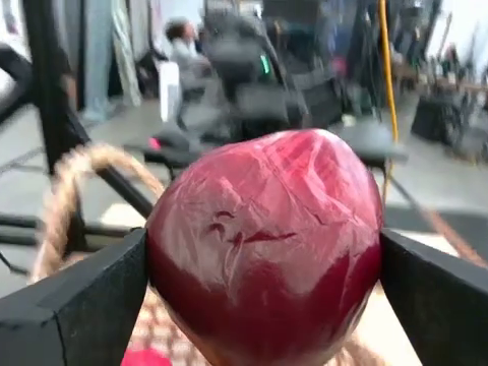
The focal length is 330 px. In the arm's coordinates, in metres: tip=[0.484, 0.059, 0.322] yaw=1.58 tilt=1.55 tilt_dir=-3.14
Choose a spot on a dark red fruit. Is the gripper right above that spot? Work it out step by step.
Dark red fruit: at (262, 244)
Where the gripper would land: (268, 241)
Offset right in the image ≈ -0.005 m
Offset up in the image ≈ -0.022 m
Image right, in the arm's axes = (cos(yaw), sin(yaw)) = (cos(1.58), sin(1.58)) = (-0.009, 1.000)
Image up, in the arm's axes = (-sin(yaw), cos(yaw)) = (-1.000, -0.009)
Move = offset right × image right + offset up × image up = -0.005 × (-0.009, 1.000) + (-0.022) × (-1.000, -0.009) = (0.022, -0.005) m
Goal = tip + move = (0.484, 0.059) + (0.022, -0.005) = (0.506, 0.054) m
Length of the move = √(0.022² + (-0.005)²) = 0.023 m
Lined up (within 0.02 m)? 0.023 ≥ 0.02, so no
